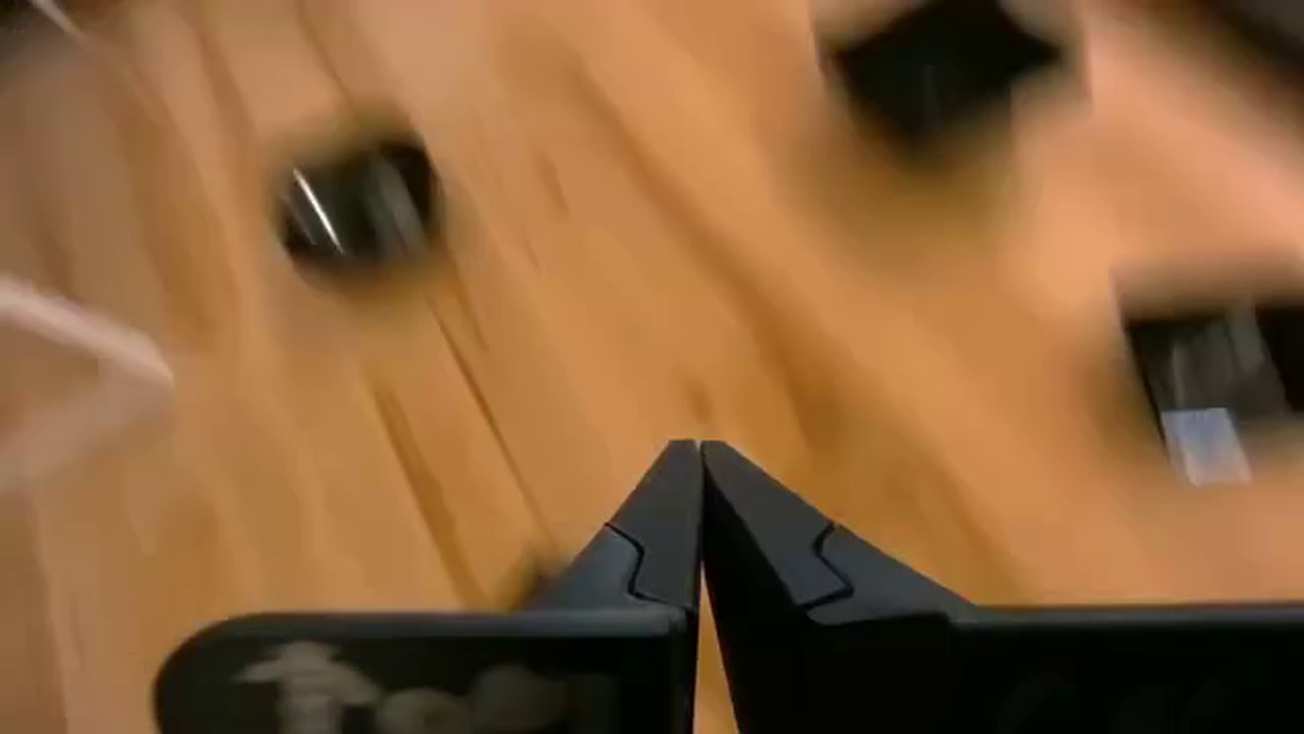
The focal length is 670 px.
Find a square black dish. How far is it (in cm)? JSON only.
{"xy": [930, 72], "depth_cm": 30.7}
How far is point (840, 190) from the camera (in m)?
0.299
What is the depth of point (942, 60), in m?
0.308
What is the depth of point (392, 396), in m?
0.308
